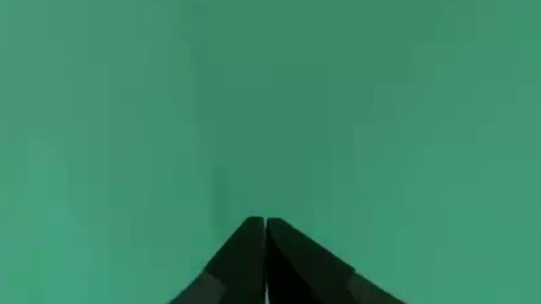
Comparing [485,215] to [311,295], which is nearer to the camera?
[311,295]

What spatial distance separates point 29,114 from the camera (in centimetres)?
18.7

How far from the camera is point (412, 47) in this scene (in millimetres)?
205

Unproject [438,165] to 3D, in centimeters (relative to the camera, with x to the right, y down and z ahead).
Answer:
(8.0, 0.7, 20.8)

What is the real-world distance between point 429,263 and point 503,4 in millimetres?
128

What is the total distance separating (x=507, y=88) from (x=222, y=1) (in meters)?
0.141

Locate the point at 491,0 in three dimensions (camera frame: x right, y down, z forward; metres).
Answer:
(0.103, -0.071, 0.208)

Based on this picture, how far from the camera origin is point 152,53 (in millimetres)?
193

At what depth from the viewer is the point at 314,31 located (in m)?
0.200

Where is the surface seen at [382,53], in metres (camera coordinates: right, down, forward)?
(0.052, -0.046, 0.204)

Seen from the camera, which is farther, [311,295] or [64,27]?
[64,27]

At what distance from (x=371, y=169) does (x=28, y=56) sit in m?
0.171

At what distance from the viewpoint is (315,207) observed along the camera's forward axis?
0.202m

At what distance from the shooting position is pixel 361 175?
204 millimetres

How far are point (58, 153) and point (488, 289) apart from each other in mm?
219

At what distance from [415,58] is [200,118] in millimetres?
105

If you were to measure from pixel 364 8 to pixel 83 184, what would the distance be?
156mm

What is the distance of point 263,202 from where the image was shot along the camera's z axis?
0.653 feet

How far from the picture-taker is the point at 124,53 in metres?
0.191

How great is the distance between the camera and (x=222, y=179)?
197mm

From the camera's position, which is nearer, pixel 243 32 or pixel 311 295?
pixel 311 295
